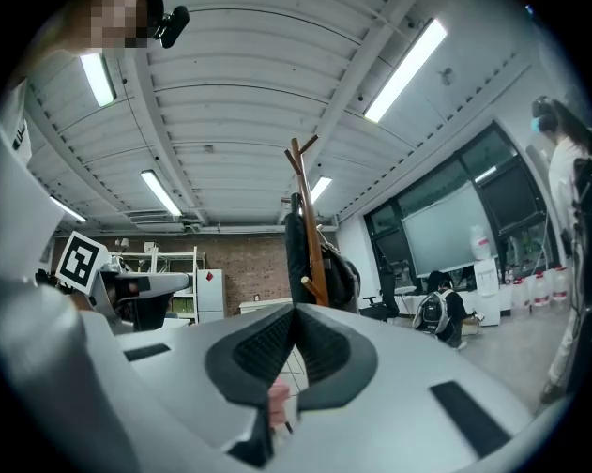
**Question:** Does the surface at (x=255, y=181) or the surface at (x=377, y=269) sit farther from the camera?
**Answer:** The more distant is the surface at (x=377, y=269).

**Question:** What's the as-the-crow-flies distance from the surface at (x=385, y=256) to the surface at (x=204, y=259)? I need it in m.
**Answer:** Roughly 4.19 m.

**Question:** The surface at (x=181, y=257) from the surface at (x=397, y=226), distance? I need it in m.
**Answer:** Straight line: 4.63 m.

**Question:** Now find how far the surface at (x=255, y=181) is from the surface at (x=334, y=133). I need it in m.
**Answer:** The distance is about 1.43 m.

